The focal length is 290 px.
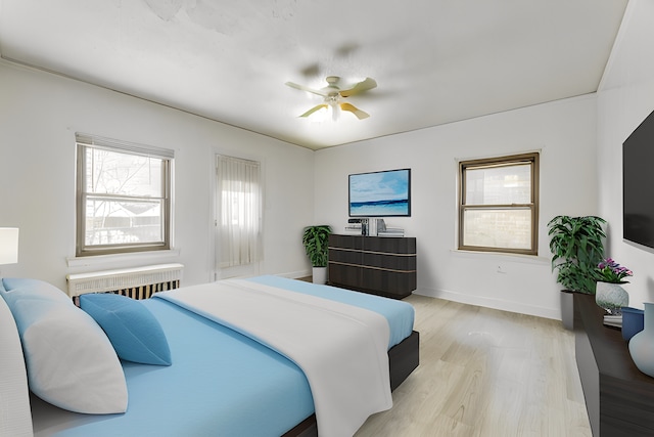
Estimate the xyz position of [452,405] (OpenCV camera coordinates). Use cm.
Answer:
(82, 122, 188)

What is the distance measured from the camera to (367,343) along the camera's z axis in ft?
5.47

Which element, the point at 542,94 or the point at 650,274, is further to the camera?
the point at 542,94

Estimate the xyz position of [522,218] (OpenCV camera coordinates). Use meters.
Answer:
(2.57, 0.00, 3.80)

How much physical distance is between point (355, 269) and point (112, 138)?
3.72 m

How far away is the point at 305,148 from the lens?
19.1 ft

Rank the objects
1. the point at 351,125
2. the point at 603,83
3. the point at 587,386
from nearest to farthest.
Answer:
the point at 587,386 < the point at 603,83 < the point at 351,125

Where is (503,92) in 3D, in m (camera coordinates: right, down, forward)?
(1.99, -1.42, 3.27)

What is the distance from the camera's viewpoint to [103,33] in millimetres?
2248

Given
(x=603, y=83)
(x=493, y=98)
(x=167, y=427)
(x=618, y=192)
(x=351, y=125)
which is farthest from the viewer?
(x=351, y=125)

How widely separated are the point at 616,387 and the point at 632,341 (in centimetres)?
25

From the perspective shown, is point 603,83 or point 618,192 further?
point 603,83

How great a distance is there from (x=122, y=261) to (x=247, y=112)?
2416 mm

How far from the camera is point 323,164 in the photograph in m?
5.89

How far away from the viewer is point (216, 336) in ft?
5.27

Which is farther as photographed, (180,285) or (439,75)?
(180,285)

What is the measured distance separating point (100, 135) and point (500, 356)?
4671 millimetres

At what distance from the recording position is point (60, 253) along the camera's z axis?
3012mm

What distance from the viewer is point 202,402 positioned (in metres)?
1.04

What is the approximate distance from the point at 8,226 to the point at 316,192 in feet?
14.3

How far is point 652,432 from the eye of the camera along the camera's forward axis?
113 centimetres

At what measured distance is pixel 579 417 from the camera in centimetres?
178

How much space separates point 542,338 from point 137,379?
11.3ft
